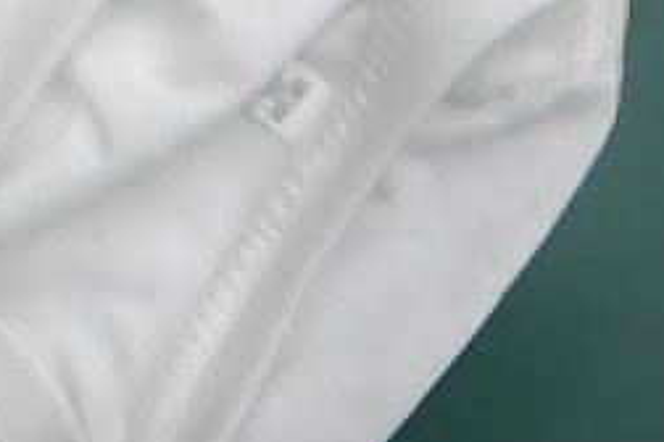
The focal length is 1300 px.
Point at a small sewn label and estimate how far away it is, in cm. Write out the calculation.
Position in the image: (291, 101)
Endpoints: (268, 127), (318, 77)
Apparent size = √((318 − 268)² + (127 − 77)²) = 71 px
Physical size ≈ 1.4 cm
Distance = focal length × physical size / apparent size = 1300 × 1.4 / 71 = 25.6 cm
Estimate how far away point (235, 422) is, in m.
0.261
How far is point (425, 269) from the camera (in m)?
0.266
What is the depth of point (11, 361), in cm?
26.6
